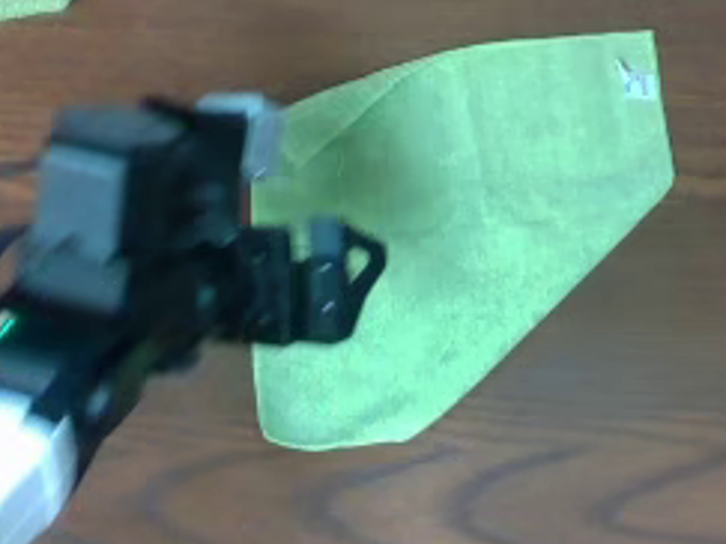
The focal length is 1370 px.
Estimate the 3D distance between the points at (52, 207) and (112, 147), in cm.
3.8
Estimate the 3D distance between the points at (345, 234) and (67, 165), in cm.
16.5
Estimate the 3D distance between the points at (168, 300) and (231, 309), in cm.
4.8
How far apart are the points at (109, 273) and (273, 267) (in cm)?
11.5
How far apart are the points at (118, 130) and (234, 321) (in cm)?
13.8
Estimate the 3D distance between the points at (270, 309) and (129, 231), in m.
0.109
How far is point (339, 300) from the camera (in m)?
0.698
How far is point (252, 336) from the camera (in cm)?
70.4
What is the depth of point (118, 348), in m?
0.582
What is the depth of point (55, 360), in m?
0.549
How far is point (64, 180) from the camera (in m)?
0.578
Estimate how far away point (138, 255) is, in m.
0.613
